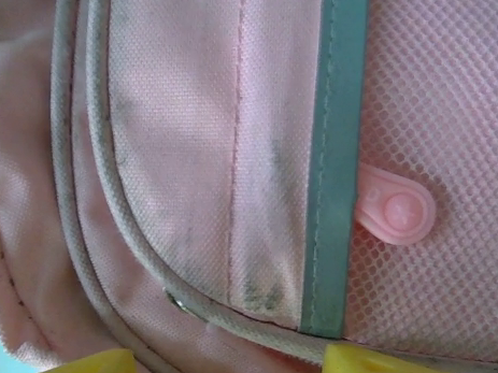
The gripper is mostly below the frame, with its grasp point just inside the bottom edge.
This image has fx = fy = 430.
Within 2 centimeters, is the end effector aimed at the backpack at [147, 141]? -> No.
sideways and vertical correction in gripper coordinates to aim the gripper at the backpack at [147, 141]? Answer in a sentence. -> To center the backpack at [147, 141] on the tool axis, the gripper moves 2.0 centimeters to the left and 4.0 centimeters up.
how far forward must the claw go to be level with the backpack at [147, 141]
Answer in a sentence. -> Projected onto the approach axis, the distance from the fingertips to the backpack at [147, 141] comes to 3.8 centimeters.
